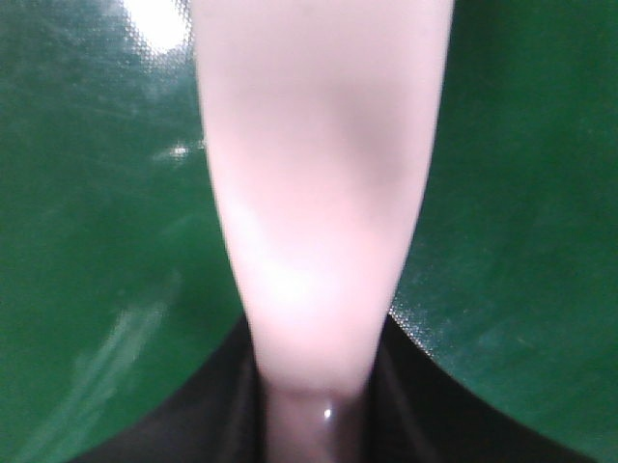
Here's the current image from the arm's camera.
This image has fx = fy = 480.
Question: Depth of the spot at pixel [412, 195] from the viewer? Round it.
Answer: 10 cm.

Question: Depth of the spot at pixel [35, 415] from the viewer? Round it.
Answer: 18 cm.

Question: Depth of the spot at pixel [590, 446] from the viewer? Round it.
Answer: 19 cm.

Question: Depth of the spot at pixel [242, 86] from the viewer? Round it.
Answer: 8 cm.

